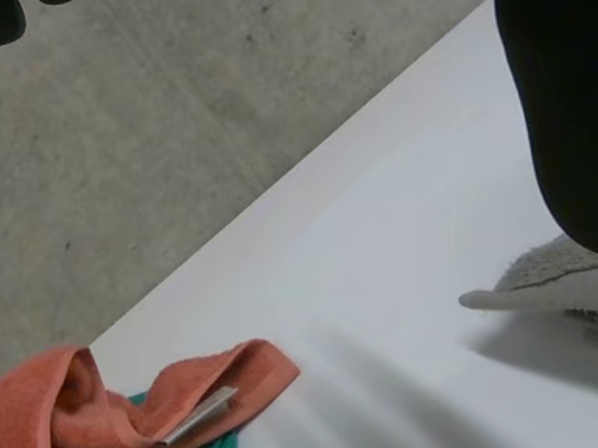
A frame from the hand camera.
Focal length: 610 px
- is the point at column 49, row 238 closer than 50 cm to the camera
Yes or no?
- No.
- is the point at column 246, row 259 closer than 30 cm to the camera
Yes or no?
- No.
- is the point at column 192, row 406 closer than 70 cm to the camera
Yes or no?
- Yes.
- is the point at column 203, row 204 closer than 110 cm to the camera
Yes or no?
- Yes.
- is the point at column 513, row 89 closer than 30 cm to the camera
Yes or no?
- No.
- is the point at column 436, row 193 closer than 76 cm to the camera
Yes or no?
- Yes.
